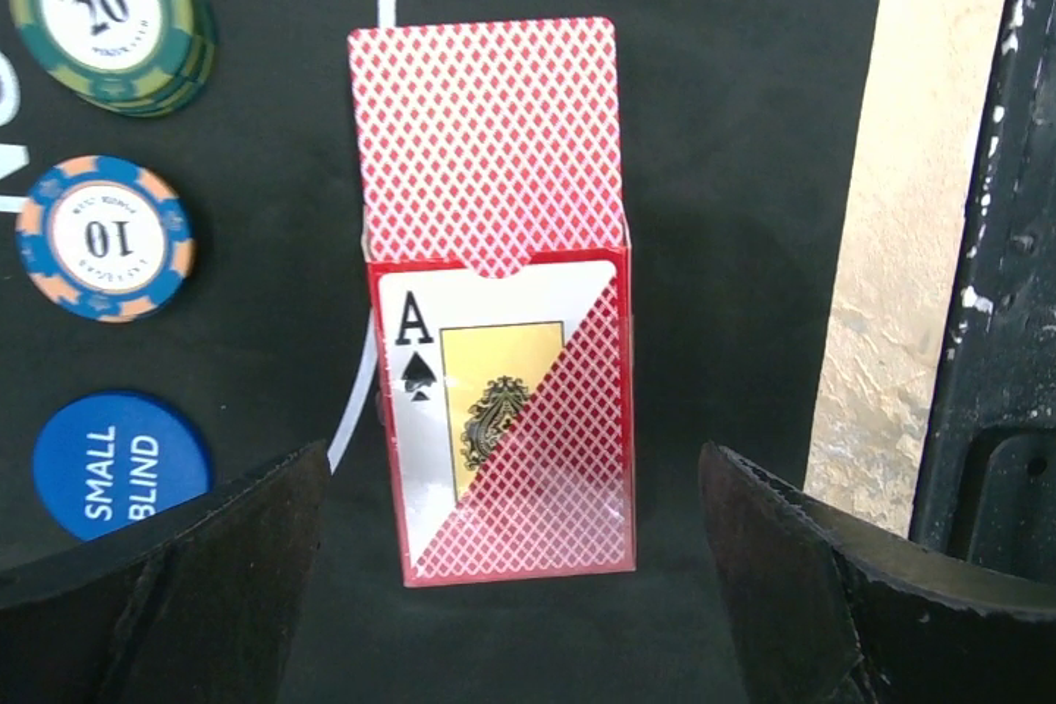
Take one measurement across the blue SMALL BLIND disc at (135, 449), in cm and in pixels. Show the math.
True span ≈ 4.9 cm
Opposite edges: (37, 490), (193, 425)
Apparent span = √((193 − 37)² + (490 − 425)²) = 169 px
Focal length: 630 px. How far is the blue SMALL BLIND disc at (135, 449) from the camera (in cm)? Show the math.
Depth = focal length × true span ÷ apparent span = 630 × 4.9 ÷ 169 = 18.3 cm
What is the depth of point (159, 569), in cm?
8.1
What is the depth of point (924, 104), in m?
0.174
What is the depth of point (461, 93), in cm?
15.0
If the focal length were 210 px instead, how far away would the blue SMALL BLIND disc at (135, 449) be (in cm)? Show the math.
Depth = focal length × true span ÷ apparent span = 210 × 4.9 ÷ 169 = 6.1 cm
